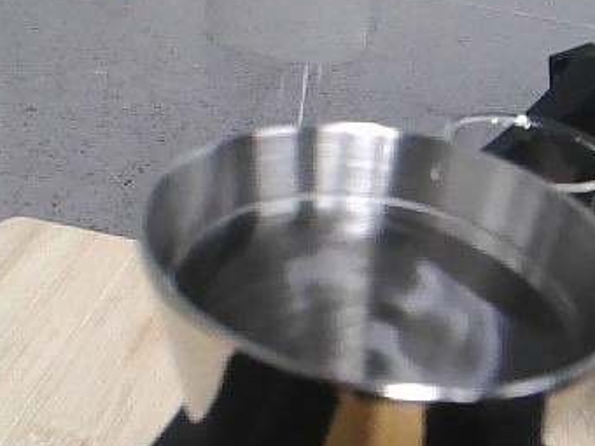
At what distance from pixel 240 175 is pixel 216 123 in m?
0.371

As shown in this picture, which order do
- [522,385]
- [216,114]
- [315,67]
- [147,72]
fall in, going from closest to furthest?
[522,385] → [216,114] → [147,72] → [315,67]

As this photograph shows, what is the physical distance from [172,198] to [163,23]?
20.47 inches

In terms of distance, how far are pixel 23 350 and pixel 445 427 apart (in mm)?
227

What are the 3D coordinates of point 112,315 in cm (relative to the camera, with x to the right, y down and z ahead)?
(-6.1, 3.1, 29.3)

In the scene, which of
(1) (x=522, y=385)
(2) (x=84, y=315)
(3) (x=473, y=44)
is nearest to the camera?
(1) (x=522, y=385)

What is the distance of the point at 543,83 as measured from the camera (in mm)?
581

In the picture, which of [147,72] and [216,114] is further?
[147,72]

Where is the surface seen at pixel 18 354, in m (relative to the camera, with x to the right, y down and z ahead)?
(-0.085, 0.040, 0.273)

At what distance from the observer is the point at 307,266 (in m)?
0.109

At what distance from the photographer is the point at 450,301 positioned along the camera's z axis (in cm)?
10.5

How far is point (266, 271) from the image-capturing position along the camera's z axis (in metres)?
0.107

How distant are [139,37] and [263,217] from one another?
481 mm

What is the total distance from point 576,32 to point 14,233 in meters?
0.516

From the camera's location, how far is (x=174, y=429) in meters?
0.098

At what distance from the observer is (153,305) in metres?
0.301

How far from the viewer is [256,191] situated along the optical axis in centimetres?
10.4

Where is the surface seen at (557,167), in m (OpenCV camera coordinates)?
(0.076, -0.016, 0.249)

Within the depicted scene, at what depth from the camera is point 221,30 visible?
0.592 metres

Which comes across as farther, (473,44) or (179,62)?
(473,44)

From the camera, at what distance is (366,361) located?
0.109 meters

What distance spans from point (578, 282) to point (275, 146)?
3.8 centimetres

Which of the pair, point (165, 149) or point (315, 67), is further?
point (315, 67)
